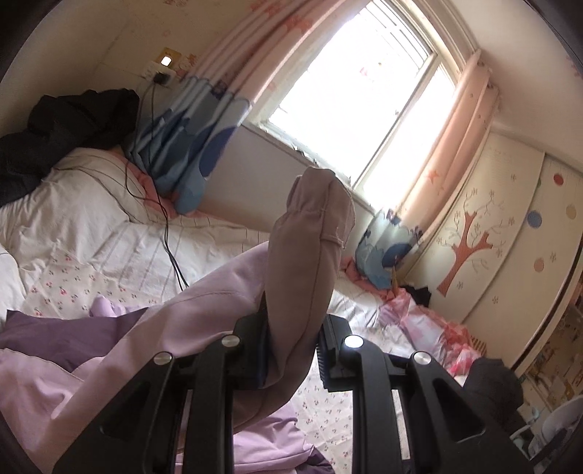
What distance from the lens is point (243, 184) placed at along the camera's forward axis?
87.8 centimetres

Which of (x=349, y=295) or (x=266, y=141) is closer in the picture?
(x=266, y=141)

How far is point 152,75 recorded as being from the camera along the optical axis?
518 millimetres

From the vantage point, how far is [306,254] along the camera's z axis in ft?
0.299

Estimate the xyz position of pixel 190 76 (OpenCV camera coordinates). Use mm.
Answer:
(-332, -545, 524)

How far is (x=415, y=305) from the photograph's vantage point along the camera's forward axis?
1.008 m

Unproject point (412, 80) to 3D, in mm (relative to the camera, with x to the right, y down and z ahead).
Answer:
(776, -1050, 1009)

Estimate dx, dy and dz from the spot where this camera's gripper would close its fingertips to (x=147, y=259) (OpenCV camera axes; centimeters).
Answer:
(-35.6, 0.4, 33.8)

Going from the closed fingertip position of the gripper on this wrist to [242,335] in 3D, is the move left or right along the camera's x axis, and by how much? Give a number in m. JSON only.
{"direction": "left", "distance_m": 0.020}

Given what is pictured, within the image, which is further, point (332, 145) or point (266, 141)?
point (332, 145)

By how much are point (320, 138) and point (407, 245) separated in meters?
0.834

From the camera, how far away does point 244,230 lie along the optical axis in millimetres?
874

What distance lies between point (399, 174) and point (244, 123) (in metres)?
0.901

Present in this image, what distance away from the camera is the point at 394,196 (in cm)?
115.6

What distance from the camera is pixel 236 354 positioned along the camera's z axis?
0.234ft

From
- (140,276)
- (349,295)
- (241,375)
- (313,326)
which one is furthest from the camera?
(349,295)

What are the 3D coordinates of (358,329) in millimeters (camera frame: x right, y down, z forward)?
(263, 340, 817)

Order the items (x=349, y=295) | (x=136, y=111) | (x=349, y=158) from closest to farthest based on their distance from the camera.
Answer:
(x=136, y=111), (x=349, y=295), (x=349, y=158)

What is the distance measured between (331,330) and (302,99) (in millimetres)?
1164

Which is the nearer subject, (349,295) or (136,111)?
(136,111)

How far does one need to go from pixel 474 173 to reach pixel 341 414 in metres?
1.942

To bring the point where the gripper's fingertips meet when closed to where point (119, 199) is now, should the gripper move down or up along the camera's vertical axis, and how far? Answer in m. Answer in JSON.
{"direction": "up", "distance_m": 0.152}

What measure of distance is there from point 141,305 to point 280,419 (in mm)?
349

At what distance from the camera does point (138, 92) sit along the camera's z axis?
51.6 cm

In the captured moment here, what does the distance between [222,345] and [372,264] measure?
127.1cm

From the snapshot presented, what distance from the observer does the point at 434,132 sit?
3.342 feet

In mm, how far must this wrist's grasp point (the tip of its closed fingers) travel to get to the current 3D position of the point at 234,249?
680
